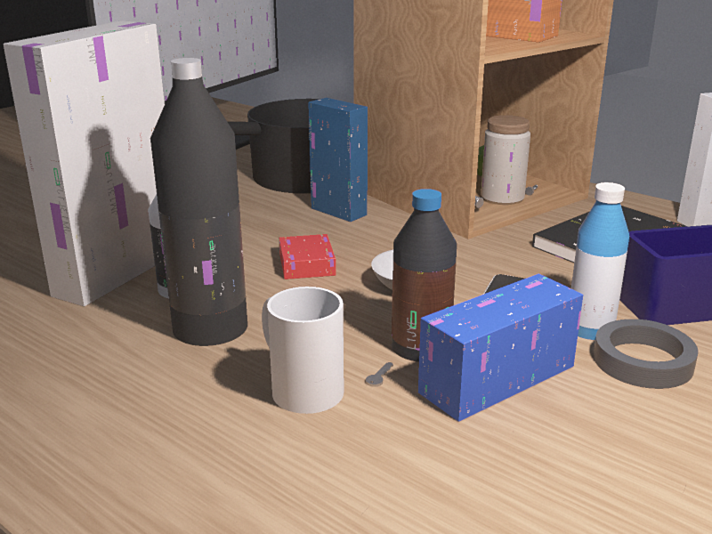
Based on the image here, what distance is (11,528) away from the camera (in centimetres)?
65.0

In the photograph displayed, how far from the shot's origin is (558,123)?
132.7 centimetres

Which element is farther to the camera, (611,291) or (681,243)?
(681,243)

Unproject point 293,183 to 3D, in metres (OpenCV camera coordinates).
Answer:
(-0.106, -0.141, 1.348)

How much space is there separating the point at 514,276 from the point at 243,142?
0.734 m

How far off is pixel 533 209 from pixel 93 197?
0.666 meters

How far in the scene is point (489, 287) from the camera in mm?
1020

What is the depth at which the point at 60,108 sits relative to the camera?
89.7cm

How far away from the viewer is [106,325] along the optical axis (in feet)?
3.116

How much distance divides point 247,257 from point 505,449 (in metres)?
0.514

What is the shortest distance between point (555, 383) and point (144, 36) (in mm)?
643

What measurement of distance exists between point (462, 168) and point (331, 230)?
0.217 m

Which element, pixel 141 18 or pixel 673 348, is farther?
pixel 141 18

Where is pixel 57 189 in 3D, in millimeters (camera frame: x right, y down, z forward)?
(-348, -91, 930)

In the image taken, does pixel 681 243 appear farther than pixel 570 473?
Yes

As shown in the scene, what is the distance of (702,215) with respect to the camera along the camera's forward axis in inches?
47.30

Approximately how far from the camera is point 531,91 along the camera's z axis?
1354mm

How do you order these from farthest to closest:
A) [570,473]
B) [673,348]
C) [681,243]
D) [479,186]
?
[479,186]
[681,243]
[673,348]
[570,473]

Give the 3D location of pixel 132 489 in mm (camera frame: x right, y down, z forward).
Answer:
(-194, 193, 690)

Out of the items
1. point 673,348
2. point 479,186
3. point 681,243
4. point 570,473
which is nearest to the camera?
point 570,473

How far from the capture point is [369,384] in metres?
0.832

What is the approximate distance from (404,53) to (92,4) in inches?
20.74

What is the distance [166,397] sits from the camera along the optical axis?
2.675 feet
